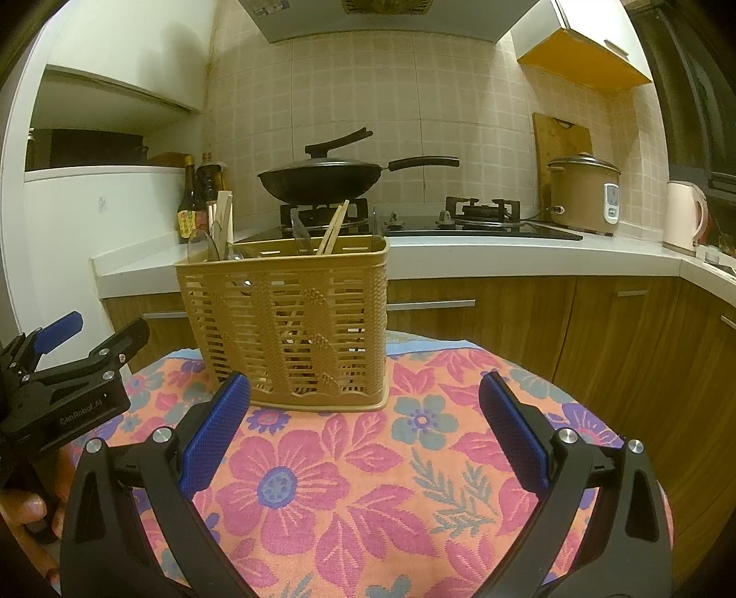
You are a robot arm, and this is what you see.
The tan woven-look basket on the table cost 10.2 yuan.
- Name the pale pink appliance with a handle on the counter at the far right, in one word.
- Kettle
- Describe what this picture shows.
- A gripper reaches over a floral-covered table holding a tan utensil basket, in a kitchen with a covered pan on the stove, a rice cooker and a kettle.
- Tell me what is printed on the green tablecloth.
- The tablecloth is orange, with flowers.
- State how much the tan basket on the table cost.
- The tan basket cost 10.2 yuan.
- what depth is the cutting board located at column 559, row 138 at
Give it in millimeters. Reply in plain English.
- Approximately 796 mm.
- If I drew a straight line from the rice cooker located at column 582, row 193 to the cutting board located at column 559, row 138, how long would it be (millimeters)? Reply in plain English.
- About 392 mm apart.
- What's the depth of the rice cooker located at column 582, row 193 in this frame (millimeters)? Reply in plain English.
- About 620 mm.
